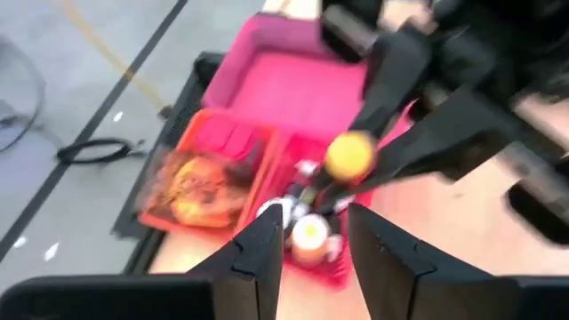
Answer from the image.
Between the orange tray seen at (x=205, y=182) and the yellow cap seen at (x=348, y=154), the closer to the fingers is the yellow cap.
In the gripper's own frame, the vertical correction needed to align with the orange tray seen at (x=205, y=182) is 8.1 cm down.
